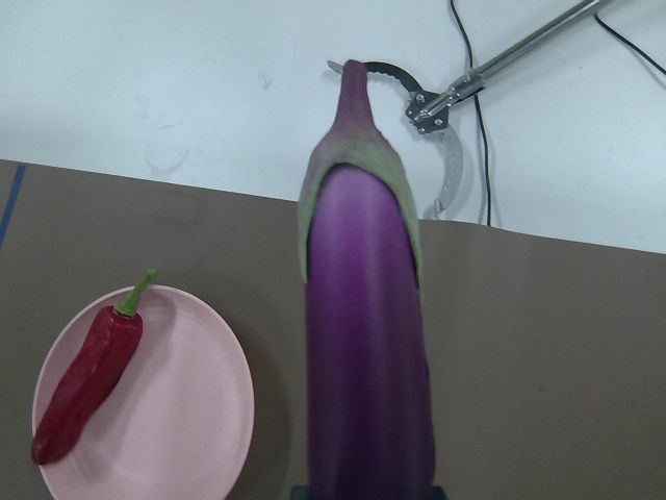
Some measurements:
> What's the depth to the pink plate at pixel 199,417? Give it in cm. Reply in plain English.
Depth: 40.2 cm.
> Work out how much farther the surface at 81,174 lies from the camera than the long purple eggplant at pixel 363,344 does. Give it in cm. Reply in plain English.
It's 38.5 cm farther away.
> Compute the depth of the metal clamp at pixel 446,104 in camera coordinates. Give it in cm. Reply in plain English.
Around 52.2 cm.
